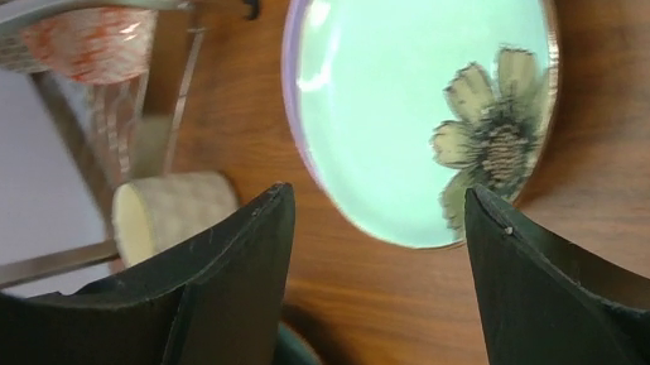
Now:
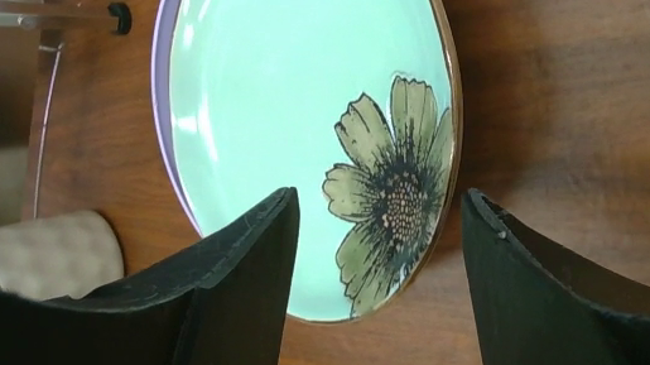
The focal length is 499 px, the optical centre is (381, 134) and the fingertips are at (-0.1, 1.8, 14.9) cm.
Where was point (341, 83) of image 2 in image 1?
[452, 55]
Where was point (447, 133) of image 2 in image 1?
[547, 89]
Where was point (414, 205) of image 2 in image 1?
[514, 149]
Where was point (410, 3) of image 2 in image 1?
out of view
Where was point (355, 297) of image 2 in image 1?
[458, 227]
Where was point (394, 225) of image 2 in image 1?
[495, 167]
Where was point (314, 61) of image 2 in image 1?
[428, 37]
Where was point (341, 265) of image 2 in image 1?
[445, 204]
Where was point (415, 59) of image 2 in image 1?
[520, 33]
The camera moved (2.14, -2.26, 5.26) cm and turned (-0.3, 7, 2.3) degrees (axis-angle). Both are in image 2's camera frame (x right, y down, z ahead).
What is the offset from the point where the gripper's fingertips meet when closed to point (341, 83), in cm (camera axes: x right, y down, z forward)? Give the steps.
Match in image 1: (452, 55)
Lens distortion: small
With the camera's turn undone = (452, 55) rotated by (0.3, -7, -2.3) degrees = (387, 52)
Parallax in x = 387 - 341 = 46 px
Pixels from centre = 387 - 381 = 6 px
Depth = (focal length * move right - pixels from centre * move ahead) / parallax = (499 * 2.14 - 6 * 5.26) / 46 = (1067.86 - 31.56) / 46 = 1036.3 / 46 = 22.5 cm
Right of the camera = (x - centre x) * depth / focal length = (341 - 381) * 22.5 / 499 = -1.8 cm
Down from the camera = (y - centre y) * depth / focal length = (83 - 134) * 22.5 / 499 = -2.3 cm
Offset = (right, down, depth) - fingertips = (-1.8, -2.3, 22.5) - (-0.1, 1.8, 14.9) = (-1.7, -4.1, 7.6) cm
Between the fingers? no
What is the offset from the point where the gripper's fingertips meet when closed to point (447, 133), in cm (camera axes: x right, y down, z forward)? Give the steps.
Match in image 1: (547, 89)
Lens distortion: small
With the camera's turn undone = (547, 89) rotated by (0.3, -7, -2.3) degrees = (480, 83)
Parallax in y = 83 - 133 = -50 px
Pixels from centre = 83 - 134 = -51 px
Depth = (focal length * move down - pixels from centre * move ahead) / parallax = (499 * (-2.26) - (-51) * 5.26) / (-50) = (-1127.74 - (-268.26)) / (-50) = -859.48 / (-50) = 17.2 cm
Right of the camera = (x - centre x) * depth / focal length = (447 - 381) * 17.2 / 499 = 2.3 cm
Down from the camera = (y - centre y) * depth / focal length = (133 - 134) * 17.2 / 499 = 0.0 cm
Offset = (right, down, depth) - fingertips = (2.3, 0.0, 17.2) - (-0.1, 1.8, 14.9) = (2.4, -1.8, 2.3) cm
Between the fingers? no
